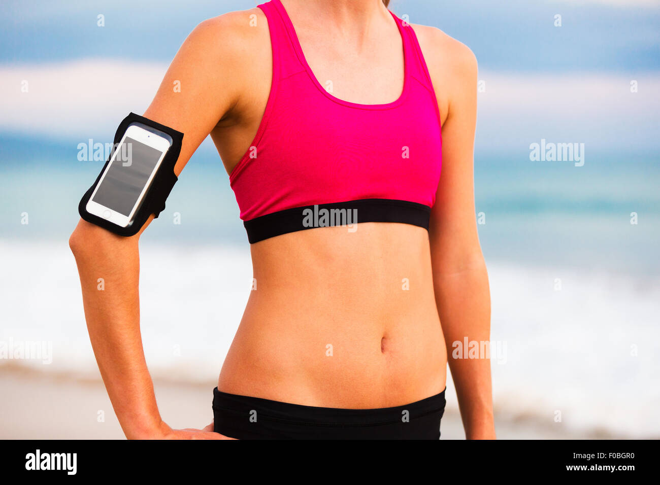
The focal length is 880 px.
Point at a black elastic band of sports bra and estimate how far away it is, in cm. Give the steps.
Position in the image: (336, 217)
Edges: (244, 225), (430, 208)
Size in the image = √((430 − 244)² + (225 − 208)²) = 187 px
Real size ≈ 25.1 cm
Depth = focal length × real size ÷ size in the image = 880 × 25.1 ÷ 187 = 118.1 cm
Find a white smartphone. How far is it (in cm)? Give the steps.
Position in the image: (127, 176)
Edges: (105, 218), (152, 133)
Size in the image = √((152 − 105)² + (218 − 133)²) = 97 px
Real size ≈ 12.5 cm
Depth = focal length × real size ÷ size in the image = 880 × 12.5 ÷ 97 = 113.4 cm
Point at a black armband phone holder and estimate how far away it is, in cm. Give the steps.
Position in the image: (156, 185)
Edges: (113, 232), (167, 127)
Size in the image = √((167 − 113)² + (232 − 127)²) = 118 px
Real size ≈ 15.1 cm
Depth = focal length × real size ÷ size in the image = 880 × 15.1 ÷ 118 = 112.6 cm
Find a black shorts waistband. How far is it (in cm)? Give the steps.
Position in the image: (324, 413)
Edges: (213, 407), (442, 409)
Size in the image = √((442 − 213)² + (409 − 407)²) = 229 px
Real size ≈ 30.2 cm
Depth = focal length × real size ÷ size in the image = 880 × 30.2 ÷ 229 = 116.1 cm
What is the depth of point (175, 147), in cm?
112.4
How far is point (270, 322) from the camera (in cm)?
116.2
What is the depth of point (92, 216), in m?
1.10
